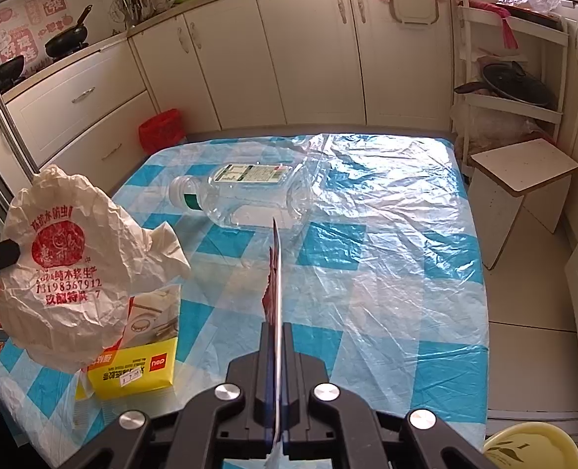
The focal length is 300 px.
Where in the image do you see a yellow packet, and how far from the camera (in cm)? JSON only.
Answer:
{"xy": [133, 365], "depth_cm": 19.9}

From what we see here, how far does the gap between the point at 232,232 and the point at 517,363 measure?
2.170 ft

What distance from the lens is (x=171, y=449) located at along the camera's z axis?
0.052 m

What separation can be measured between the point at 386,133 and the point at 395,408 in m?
1.243

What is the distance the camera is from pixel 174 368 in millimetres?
206

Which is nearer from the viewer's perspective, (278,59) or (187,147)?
(187,147)

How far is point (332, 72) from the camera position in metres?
1.103

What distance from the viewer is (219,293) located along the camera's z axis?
257mm

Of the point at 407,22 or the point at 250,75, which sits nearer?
the point at 407,22

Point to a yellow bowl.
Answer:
(539, 466)

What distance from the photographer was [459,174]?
318 mm

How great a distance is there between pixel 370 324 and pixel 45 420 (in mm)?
305

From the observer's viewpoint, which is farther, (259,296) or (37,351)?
(259,296)

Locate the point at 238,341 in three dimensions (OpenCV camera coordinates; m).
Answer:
(-0.038, 0.081, 0.218)

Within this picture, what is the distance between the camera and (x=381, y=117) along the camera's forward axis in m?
1.170

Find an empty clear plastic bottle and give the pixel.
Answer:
(242,195)

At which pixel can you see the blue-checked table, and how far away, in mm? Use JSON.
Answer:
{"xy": [401, 274], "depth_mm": 234}

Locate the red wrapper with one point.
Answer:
[274, 274]

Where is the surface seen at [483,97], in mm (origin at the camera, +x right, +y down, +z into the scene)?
(600, -435, 728)

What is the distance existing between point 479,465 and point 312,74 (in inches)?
51.72

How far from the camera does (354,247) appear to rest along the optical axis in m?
0.267

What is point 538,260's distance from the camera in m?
0.658

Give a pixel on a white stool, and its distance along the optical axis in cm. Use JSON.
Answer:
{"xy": [519, 185], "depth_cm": 52.9}
